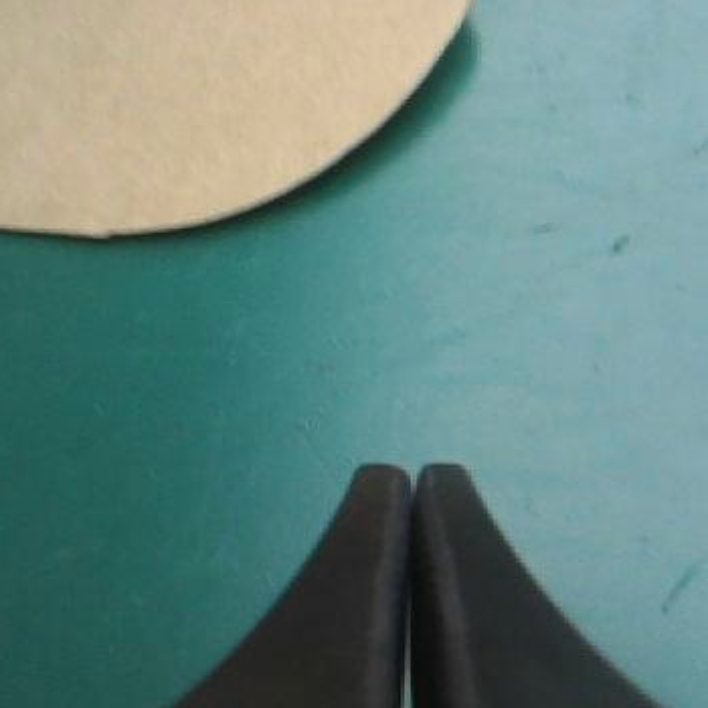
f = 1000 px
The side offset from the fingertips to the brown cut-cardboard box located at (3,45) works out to 11.9 centimeters to the left.
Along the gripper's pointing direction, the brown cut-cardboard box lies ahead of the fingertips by 20.0 centimeters.
